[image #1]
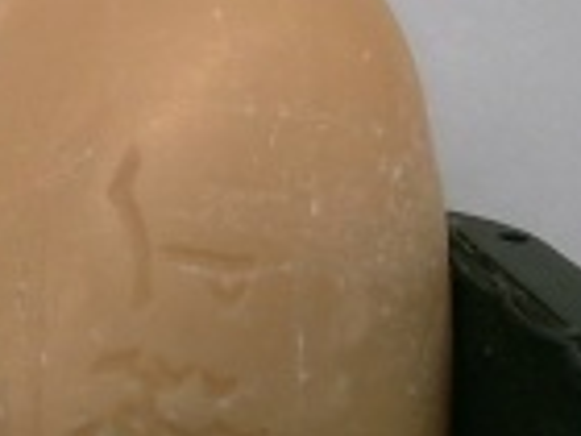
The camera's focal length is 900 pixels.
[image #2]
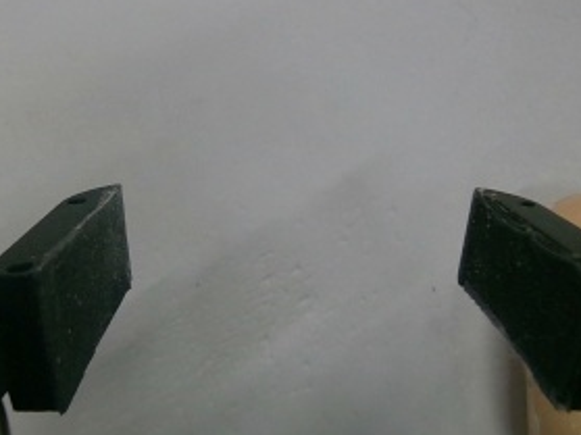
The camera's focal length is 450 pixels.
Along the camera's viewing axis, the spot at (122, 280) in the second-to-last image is 7.3 centimetres out.
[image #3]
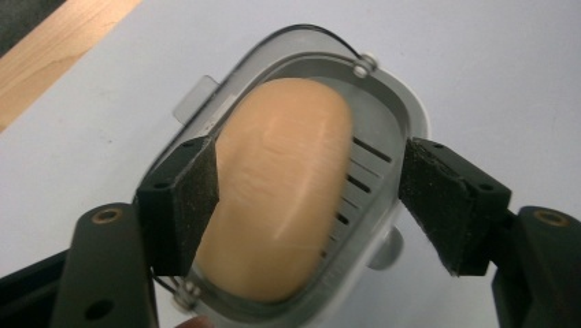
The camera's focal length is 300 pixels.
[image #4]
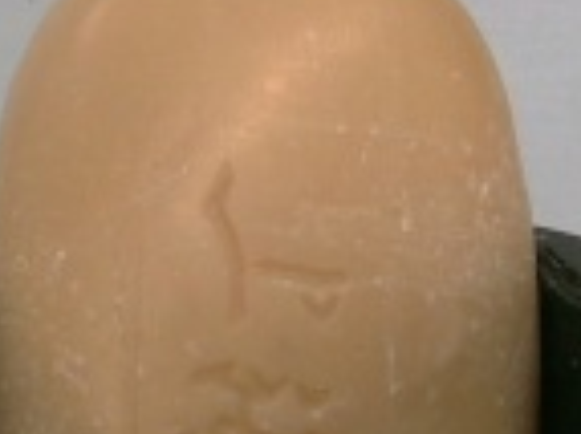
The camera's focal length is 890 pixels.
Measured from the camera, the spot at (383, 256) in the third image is 16.2 centimetres away.
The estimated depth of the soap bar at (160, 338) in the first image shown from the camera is 7.3 centimetres.
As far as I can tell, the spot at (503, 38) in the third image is 18.8 centimetres from the camera.
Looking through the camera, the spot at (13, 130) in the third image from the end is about 14.0 centimetres away.
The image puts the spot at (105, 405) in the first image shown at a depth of 7.2 centimetres.
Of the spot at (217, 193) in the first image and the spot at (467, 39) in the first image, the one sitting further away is the spot at (467, 39) in the first image.
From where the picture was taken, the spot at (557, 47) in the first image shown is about 12.7 centimetres away.
